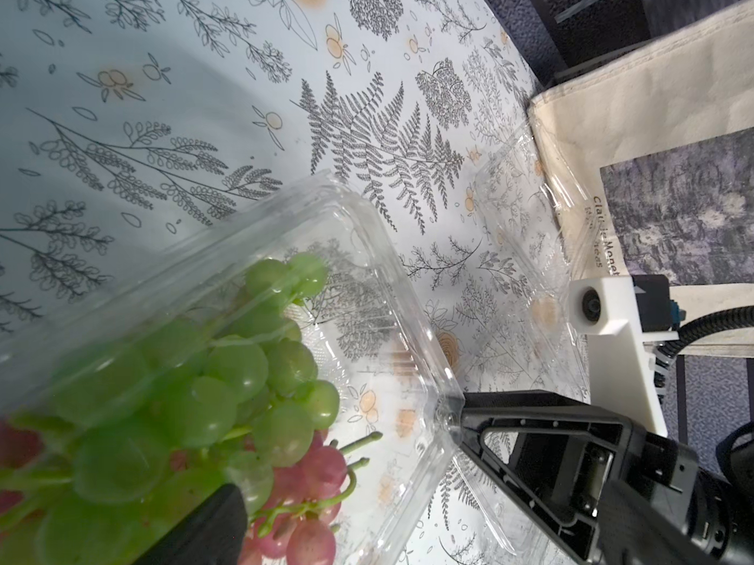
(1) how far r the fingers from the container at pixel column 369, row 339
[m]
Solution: 0.139 m.
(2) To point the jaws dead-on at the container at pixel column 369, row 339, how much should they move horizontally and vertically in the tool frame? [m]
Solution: 0.029 m left, 0.041 m down.
